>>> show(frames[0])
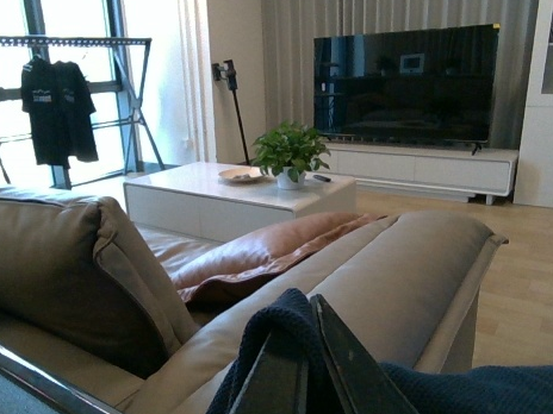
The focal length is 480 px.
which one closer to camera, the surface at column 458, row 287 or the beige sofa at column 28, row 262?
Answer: The beige sofa at column 28, row 262, it seems.
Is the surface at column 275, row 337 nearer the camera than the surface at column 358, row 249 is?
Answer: yes
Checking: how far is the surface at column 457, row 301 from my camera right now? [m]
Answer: 0.844 m, roughly.
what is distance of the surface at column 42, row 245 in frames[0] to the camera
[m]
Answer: Looks like 0.573 m.
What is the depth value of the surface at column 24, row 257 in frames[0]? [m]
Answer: Its depth is about 0.581 m.
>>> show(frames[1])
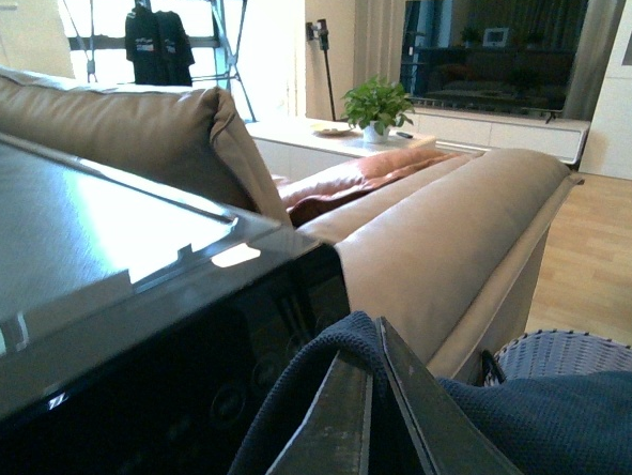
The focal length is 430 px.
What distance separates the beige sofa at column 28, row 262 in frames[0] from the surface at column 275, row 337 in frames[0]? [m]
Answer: Around 0.588 m.
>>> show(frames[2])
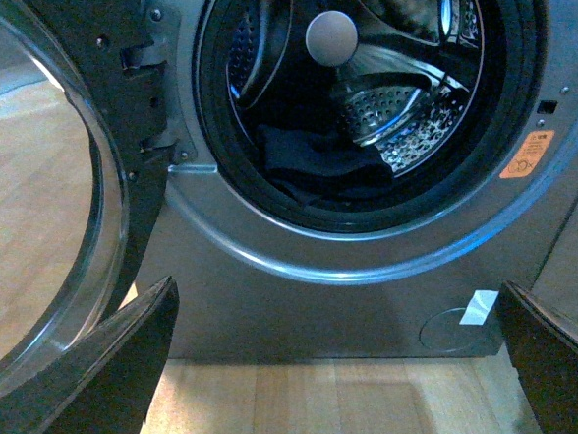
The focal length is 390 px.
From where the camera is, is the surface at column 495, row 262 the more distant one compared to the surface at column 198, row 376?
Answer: no
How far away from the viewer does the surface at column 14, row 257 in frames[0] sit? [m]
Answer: Roughly 0.588 m from the viewpoint.
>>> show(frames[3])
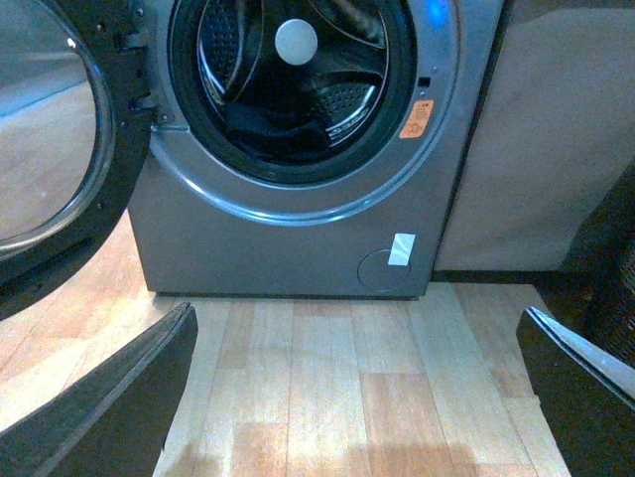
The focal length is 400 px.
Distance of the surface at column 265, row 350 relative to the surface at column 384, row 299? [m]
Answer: Roughly 0.311 m in a straight line.
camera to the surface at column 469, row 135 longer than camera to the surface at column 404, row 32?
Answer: yes
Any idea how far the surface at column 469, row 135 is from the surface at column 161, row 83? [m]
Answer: Looks like 0.533 m.
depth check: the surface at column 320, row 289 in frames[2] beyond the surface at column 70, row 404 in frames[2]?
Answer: yes
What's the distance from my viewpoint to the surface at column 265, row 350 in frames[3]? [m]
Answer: 0.795 m.
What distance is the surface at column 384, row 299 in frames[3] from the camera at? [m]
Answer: The depth is 0.939 m.
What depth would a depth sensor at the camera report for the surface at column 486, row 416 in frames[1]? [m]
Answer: The surface at column 486, row 416 in frames[1] sits about 0.094 m away.
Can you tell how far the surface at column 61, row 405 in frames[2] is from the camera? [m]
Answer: I'd say 0.061 m.
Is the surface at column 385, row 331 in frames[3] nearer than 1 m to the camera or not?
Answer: yes
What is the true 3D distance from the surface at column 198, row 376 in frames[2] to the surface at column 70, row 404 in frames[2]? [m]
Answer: Estimated: 0.634 m.
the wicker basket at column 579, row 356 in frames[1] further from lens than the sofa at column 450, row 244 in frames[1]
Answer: yes
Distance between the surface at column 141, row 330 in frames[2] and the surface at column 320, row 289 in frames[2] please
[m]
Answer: ~0.524 m
